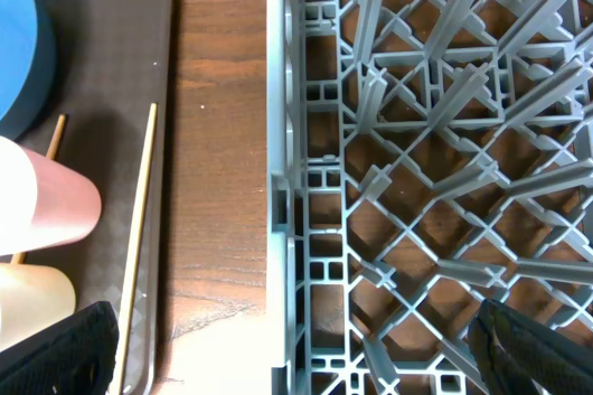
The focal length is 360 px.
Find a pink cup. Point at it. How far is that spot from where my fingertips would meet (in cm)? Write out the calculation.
Where the fingertips would meet: pixel (287, 333), depth ≈ 9.5 cm
Pink cup: pixel (17, 205), depth ≈ 21.3 cm
Forward = object depth - fingertip depth = 21.3 - 9.5 = 11.8 cm
Right of the fingertips ≈ -16.0 cm
Down from the fingertips ≈ -3.2 cm
Total distance = sqrt(forward^2 + right^2 + down^2) = sqrt(11.8^2 + (-16.0)^2 + (-3.2)^2) = 20.1 cm
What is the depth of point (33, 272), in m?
0.262
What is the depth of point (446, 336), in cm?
25.9
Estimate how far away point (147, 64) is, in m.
0.311
